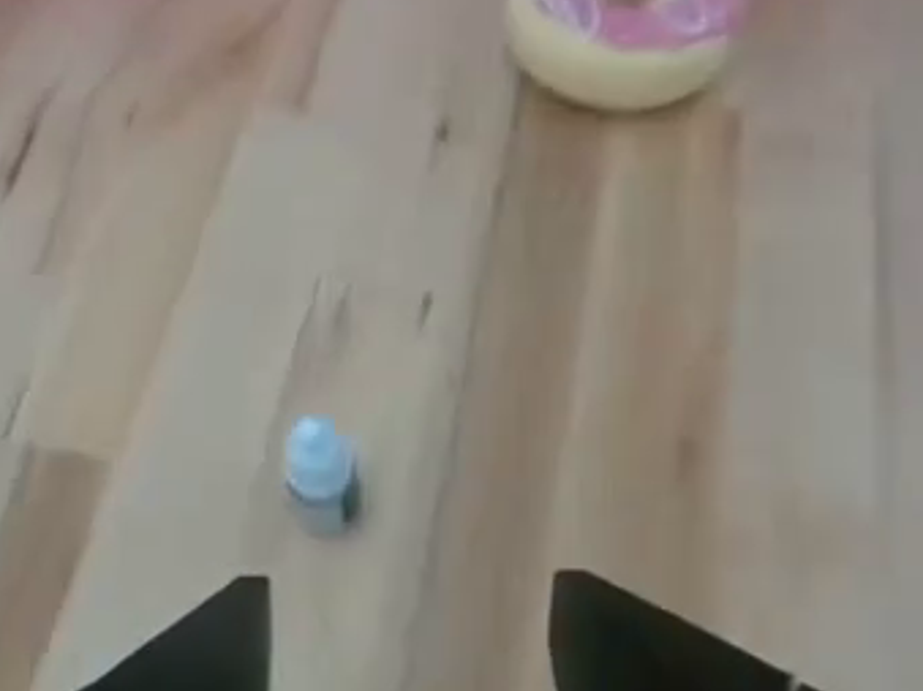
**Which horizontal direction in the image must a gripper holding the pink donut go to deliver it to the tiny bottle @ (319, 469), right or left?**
Left.

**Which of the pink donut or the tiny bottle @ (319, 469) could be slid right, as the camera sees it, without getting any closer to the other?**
The pink donut.

